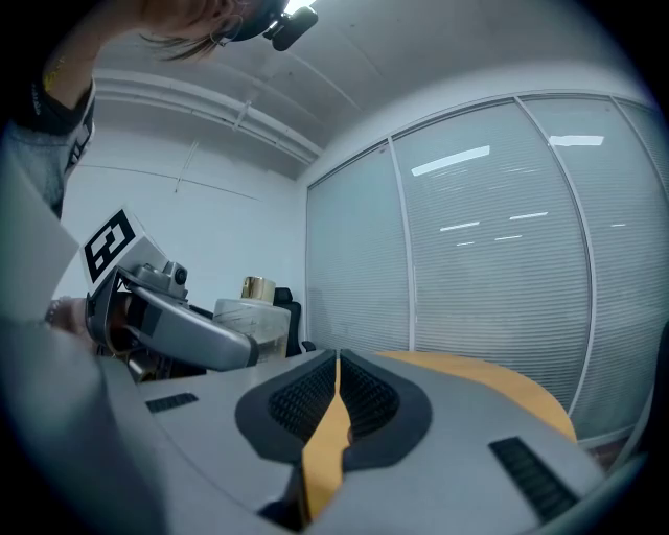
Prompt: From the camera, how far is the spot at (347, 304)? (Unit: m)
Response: 1.29

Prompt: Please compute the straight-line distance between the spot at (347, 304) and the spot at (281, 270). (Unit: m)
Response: 0.90

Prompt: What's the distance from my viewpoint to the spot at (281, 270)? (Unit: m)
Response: 1.76

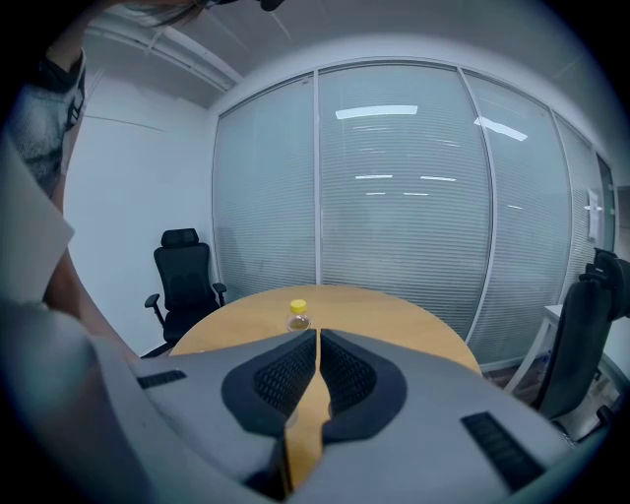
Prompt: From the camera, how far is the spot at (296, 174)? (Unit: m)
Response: 0.92

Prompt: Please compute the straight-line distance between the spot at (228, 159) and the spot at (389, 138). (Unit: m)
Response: 1.30

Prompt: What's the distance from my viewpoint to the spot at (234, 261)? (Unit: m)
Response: 1.25

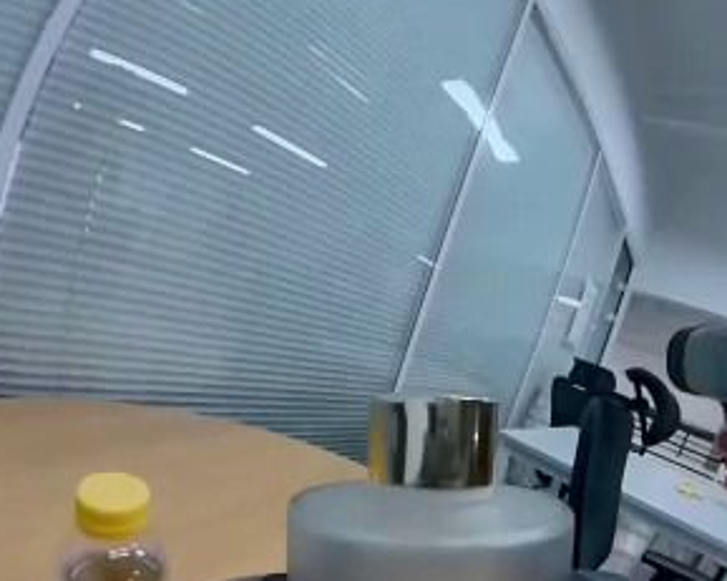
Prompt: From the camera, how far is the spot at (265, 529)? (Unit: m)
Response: 0.41

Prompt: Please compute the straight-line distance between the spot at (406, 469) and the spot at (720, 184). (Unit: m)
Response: 4.60

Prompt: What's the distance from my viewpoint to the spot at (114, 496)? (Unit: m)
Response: 0.17

